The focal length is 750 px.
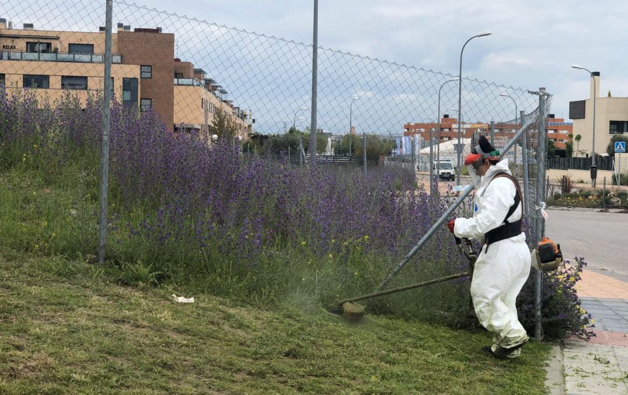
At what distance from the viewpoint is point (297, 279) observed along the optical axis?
6.68m

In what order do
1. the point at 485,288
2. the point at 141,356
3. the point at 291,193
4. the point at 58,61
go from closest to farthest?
the point at 141,356, the point at 485,288, the point at 291,193, the point at 58,61

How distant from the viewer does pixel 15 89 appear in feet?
38.7

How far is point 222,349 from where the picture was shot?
5.01 m

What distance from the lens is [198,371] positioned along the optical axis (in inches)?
178

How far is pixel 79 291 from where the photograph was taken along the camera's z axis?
5812 mm

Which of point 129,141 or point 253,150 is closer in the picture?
point 129,141

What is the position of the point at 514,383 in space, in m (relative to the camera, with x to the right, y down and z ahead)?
(1.39, 1.29, 5.21)

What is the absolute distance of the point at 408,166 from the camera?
22.3 meters

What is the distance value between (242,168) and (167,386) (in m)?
4.74

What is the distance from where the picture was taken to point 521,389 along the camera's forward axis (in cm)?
508

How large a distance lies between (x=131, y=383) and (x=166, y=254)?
272 cm

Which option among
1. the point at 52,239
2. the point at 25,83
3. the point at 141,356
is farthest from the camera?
the point at 25,83

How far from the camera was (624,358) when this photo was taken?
6.14 metres

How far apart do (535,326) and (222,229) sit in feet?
9.58

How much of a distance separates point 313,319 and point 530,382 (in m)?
1.76

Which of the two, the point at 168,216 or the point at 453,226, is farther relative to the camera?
the point at 168,216

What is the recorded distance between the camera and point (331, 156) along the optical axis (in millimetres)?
19094

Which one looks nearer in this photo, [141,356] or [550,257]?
[141,356]

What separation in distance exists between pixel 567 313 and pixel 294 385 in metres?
3.05

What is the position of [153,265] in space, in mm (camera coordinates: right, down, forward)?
(-1428, 609, 6723)

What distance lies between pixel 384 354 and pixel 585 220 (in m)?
18.5

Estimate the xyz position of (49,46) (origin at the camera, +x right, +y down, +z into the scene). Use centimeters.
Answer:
(-598, -342, 1708)
